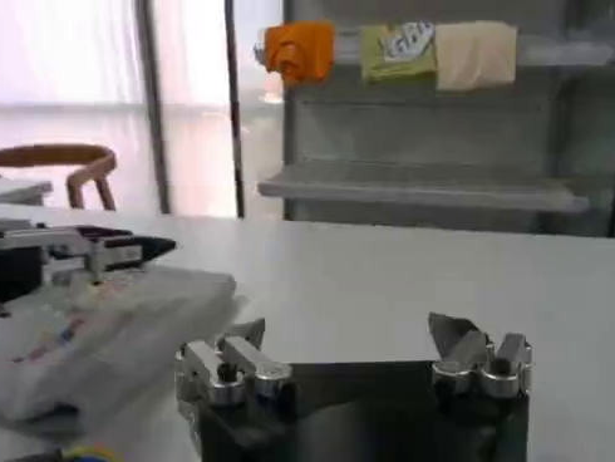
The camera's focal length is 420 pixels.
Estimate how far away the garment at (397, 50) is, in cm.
106.8
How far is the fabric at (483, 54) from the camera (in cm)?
101.5
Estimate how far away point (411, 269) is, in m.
0.48
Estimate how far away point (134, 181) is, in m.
2.03
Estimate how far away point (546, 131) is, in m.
1.39
